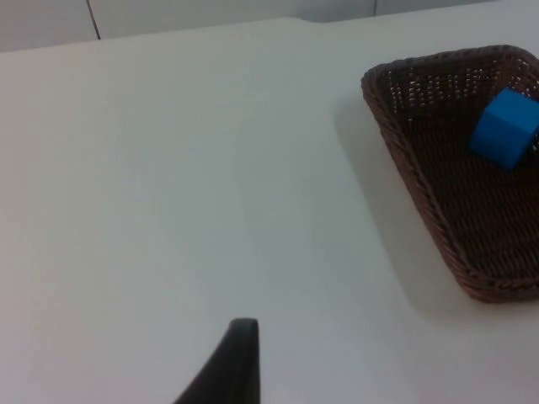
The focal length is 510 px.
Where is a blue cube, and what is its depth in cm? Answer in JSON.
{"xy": [504, 128], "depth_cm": 49.8}
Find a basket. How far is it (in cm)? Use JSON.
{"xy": [413, 184], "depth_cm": 45.4}
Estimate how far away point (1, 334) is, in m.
0.43
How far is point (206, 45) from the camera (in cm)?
70.4
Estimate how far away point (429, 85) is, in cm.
56.9
